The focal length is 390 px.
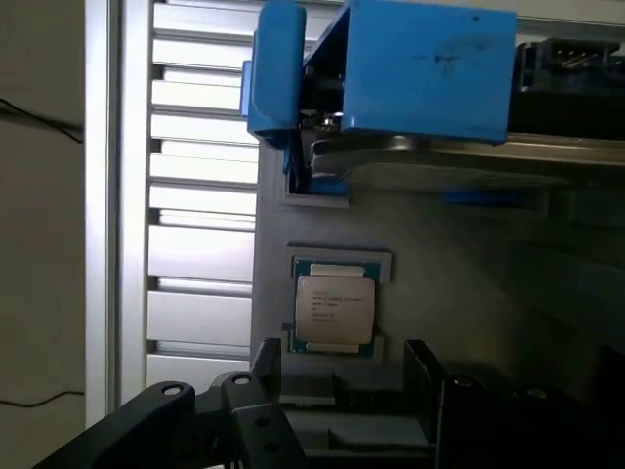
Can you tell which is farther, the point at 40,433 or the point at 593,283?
the point at 40,433

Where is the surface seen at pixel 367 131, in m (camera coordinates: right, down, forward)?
(0.009, -0.016, 0.059)

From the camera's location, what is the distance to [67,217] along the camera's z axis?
1.03 m

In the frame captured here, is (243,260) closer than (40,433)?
Yes

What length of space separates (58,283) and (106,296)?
1019mm

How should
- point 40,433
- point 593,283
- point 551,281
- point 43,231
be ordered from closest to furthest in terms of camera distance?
point 593,283
point 551,281
point 43,231
point 40,433

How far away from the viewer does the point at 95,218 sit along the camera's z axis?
0.22m

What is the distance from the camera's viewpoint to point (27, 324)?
107.3 cm

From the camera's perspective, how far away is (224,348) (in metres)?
0.23

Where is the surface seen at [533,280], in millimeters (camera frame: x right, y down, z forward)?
(110, 21, 189)

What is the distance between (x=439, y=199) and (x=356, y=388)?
119mm

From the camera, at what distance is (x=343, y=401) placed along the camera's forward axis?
21.1cm

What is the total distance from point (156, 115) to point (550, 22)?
0.726 ft

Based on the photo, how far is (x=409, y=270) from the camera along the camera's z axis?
21.6 centimetres

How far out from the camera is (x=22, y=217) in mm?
1031

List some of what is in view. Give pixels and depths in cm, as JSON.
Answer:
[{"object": "blue bracket", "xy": [409, 69], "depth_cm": 5.7}, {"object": "cpu", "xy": [335, 310], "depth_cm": 20.4}]

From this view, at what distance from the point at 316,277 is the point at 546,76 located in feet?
0.50

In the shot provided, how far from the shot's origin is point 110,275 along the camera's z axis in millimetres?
222
